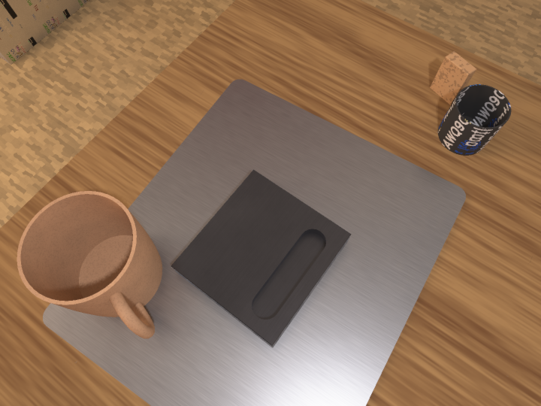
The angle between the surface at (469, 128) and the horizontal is 90 deg.
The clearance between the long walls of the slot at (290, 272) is 2.5 centimeters.
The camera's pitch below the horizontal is 66 deg.
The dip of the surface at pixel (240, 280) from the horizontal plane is 0 deg.
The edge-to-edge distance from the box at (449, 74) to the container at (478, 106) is 1.4 centimeters.
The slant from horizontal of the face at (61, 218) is 89 deg.
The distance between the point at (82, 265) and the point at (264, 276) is 18.1 centimeters.
